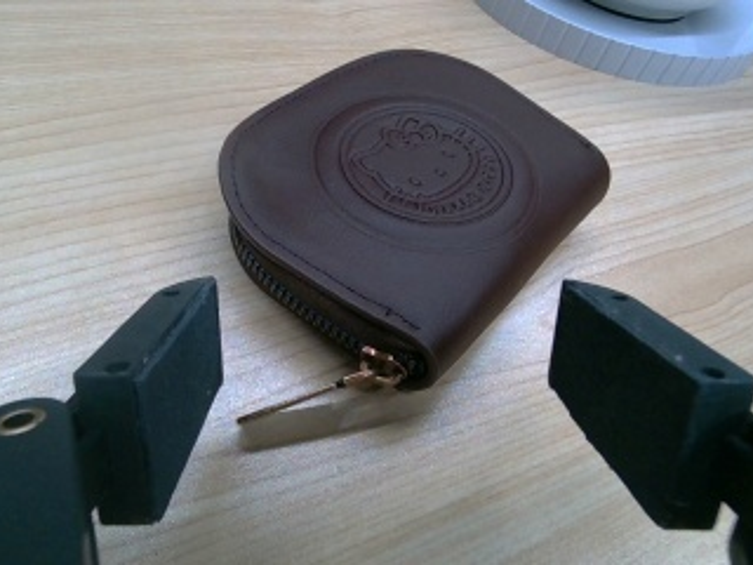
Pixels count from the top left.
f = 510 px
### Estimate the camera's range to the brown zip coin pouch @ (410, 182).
The camera is 13.8 centimeters from the brown zip coin pouch @ (410, 182).

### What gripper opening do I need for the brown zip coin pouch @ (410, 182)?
8.6 centimeters

